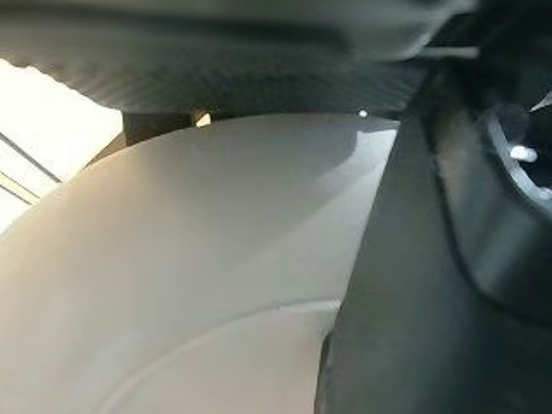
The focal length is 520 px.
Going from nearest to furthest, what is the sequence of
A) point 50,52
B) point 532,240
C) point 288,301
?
point 532,240 < point 50,52 < point 288,301

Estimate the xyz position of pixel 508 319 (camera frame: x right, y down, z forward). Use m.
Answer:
(0.025, 0.012, 0.053)

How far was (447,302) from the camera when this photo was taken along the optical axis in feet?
0.190

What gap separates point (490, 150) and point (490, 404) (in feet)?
0.100

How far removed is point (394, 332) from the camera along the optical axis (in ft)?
0.222

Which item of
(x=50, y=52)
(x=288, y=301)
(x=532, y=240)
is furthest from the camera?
(x=288, y=301)

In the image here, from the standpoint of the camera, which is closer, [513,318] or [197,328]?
[513,318]

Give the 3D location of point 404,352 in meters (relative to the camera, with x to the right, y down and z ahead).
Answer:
(0.017, 0.019, 0.066)

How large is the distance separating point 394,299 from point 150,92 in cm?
5.0

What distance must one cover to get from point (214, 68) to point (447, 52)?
0.032 m

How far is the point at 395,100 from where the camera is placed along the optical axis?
88 millimetres

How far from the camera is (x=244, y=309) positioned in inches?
4.09

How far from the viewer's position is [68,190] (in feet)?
0.400

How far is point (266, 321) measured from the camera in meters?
0.106

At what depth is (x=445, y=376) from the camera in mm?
61

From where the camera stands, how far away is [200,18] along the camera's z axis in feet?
0.199

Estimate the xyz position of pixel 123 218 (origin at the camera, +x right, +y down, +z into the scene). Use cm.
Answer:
(-3.2, 0.3, 11.2)

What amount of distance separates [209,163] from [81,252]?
0.111 ft

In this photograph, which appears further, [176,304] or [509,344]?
[176,304]

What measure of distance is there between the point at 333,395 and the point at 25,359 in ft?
0.243

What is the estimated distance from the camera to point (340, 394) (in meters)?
0.083

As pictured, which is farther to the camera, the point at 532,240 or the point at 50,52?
the point at 50,52
